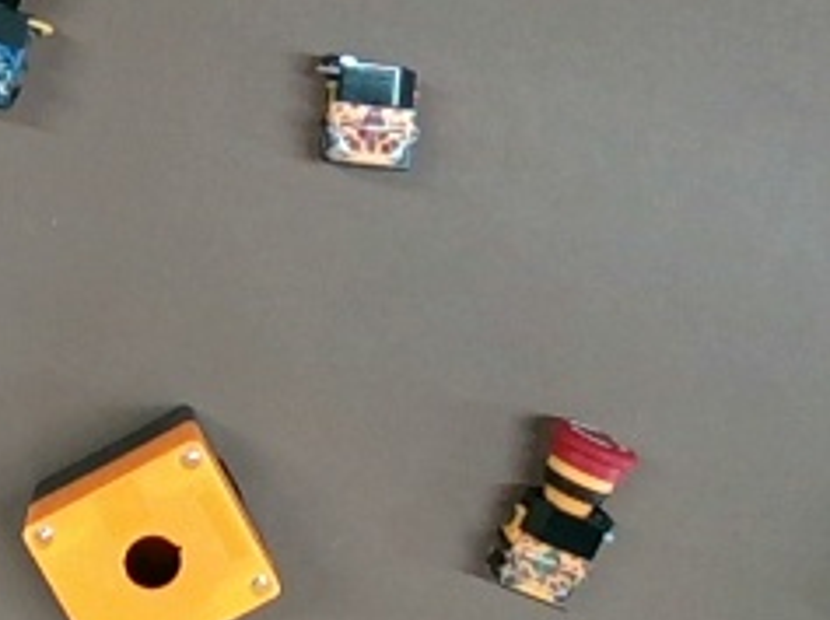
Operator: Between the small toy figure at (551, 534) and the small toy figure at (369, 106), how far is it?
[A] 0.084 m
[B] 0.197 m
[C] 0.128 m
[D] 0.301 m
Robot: [B] 0.197 m
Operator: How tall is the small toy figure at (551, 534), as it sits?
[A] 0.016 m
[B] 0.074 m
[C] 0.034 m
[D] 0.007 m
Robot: [C] 0.034 m
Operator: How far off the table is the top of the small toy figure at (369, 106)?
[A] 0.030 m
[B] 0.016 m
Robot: [A] 0.030 m
